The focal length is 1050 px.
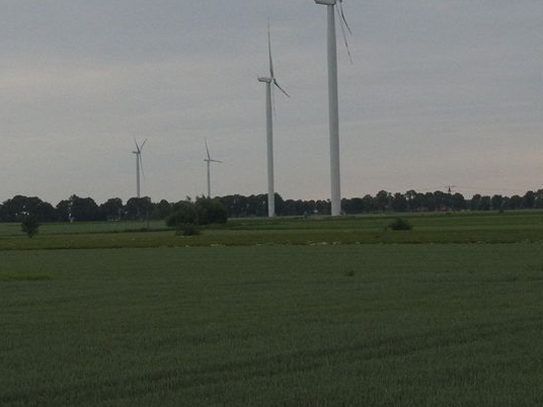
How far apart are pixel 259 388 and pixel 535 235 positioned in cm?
6684

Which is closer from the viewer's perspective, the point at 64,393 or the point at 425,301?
the point at 64,393

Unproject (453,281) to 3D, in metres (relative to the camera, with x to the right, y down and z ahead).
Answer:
(5.82, 2.51, 34.01)

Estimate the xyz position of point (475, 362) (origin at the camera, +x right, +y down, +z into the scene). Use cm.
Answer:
(306, 240, 1599)

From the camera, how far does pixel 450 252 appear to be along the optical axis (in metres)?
56.7

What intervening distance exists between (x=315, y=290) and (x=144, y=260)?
26.6 m

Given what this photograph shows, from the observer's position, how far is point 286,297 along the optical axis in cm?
2914

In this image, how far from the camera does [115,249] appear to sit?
253ft

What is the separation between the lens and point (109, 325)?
22.4m

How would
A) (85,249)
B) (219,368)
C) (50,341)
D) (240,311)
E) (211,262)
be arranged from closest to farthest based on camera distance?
(219,368)
(50,341)
(240,311)
(211,262)
(85,249)

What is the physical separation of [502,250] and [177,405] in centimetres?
4653

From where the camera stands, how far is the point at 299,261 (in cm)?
5022

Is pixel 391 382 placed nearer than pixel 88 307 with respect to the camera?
Yes

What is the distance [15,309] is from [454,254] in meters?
31.4

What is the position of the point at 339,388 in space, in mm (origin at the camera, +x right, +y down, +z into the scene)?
(893, 2422, 13877)

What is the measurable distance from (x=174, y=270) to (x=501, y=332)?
89.5ft

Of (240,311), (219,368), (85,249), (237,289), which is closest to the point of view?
(219,368)

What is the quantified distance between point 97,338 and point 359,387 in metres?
7.48

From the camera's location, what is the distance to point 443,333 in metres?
19.8

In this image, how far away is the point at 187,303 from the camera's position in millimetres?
27774

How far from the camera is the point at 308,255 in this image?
2237 inches

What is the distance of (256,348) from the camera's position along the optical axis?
17888mm

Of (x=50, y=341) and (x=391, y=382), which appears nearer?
(x=391, y=382)
